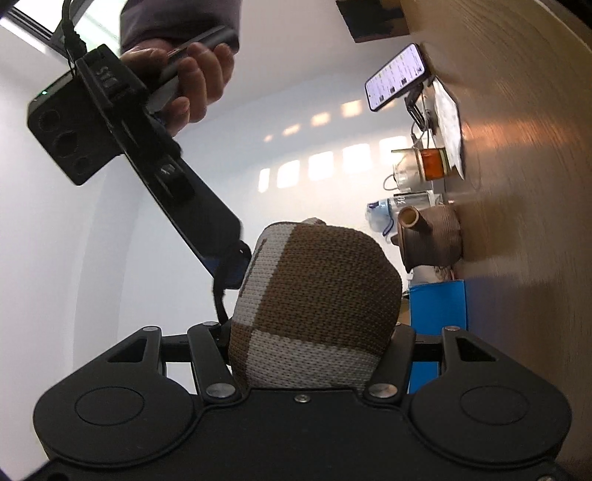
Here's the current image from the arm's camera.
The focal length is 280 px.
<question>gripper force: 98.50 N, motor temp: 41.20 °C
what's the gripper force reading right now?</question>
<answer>98.50 N</answer>
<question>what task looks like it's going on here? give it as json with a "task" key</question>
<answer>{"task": "handling a checkered knit item with two grippers"}</answer>
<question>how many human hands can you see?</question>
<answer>there's one hand, at the top left.</answer>
<question>Checking: how far is the brown ribbed pot near (433, 241) from the phone near (396, 78)? (Unit: inches) Roughly is fine.</question>
<answer>approximately 11 inches</answer>
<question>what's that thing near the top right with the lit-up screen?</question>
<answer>a phone</answer>
